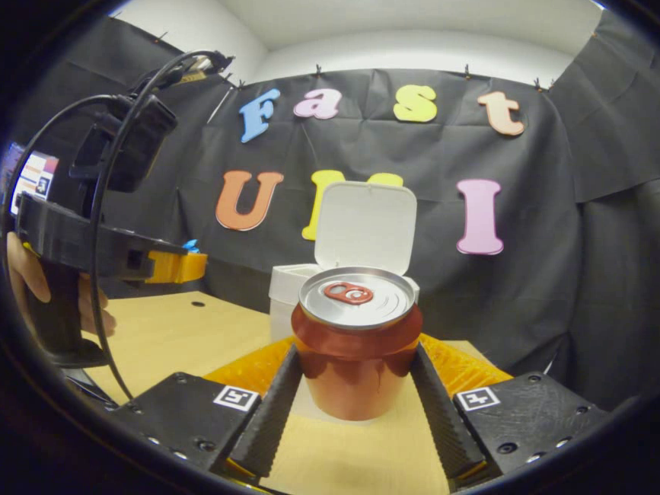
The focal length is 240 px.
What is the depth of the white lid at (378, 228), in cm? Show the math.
Actual size ≈ 19.5 cm
Opposite edges: (318, 222), (414, 232)
Apparent size = sqrt((414 - 318)^2 + (232 - 222)^2) = 97 px
Distance = focal length * actual size / apparent size = 240 * 19.5 / 97 = 48.2 cm
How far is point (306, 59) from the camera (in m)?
1.39
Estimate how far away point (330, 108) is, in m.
1.01
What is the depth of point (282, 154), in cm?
99.6
